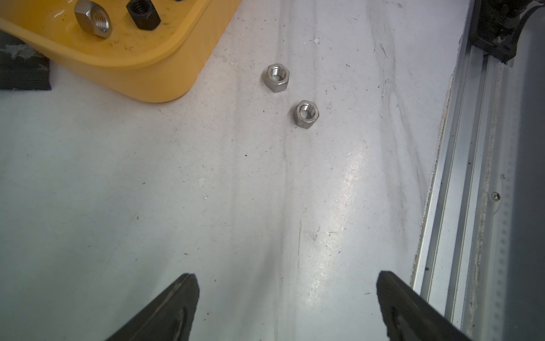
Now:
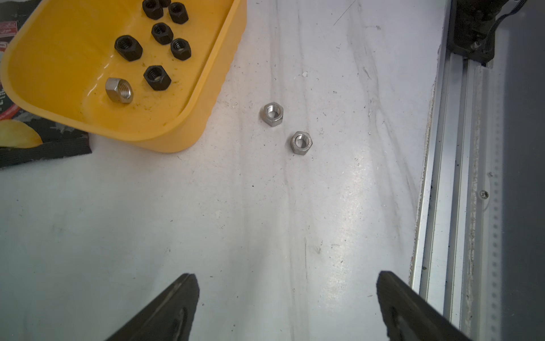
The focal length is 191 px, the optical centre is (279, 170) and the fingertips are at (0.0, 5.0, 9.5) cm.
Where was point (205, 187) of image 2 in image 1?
[189, 149]
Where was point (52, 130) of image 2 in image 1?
[2, 53]
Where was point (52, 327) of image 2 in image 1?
out of view
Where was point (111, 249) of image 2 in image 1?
[64, 209]
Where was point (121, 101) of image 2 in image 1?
[94, 32]
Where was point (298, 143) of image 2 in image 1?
[302, 114]
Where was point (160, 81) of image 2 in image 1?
[146, 17]
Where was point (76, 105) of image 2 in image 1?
[35, 26]
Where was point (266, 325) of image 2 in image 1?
[247, 317]
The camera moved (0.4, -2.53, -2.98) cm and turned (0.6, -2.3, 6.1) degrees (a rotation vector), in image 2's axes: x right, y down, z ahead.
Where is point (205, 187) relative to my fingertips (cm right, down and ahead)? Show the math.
Match in image 1: (189, 149)
Lens distortion: small, but non-square pixels can throw off triangulation
Depth ≈ 21.1 cm
Right of the camera ≈ -8.2 cm
Down from the camera ≈ 1.7 cm
From the fingertips = (right, down, depth) - fingertips = (-8.2, 1.7, 21.1) - (0.0, 5.0, 9.5) = (-8.2, -3.3, 11.6) cm
If I closed now, would that point be between the fingertips? no
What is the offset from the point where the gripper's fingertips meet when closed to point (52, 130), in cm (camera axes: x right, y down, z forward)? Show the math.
Match in image 1: (2, 53)
Lens distortion: small, but non-square pixels can throw off triangulation
Depth ≈ 19.6 cm
Right of the camera ≈ -23.3 cm
Down from the camera ≈ -3.9 cm
From the fingertips = (right, down, depth) - fingertips = (-23.3, -3.9, 19.6) - (0.0, 5.0, 9.5) = (-23.3, -8.9, 10.1) cm
If I closed now, would that point be between the fingertips? no
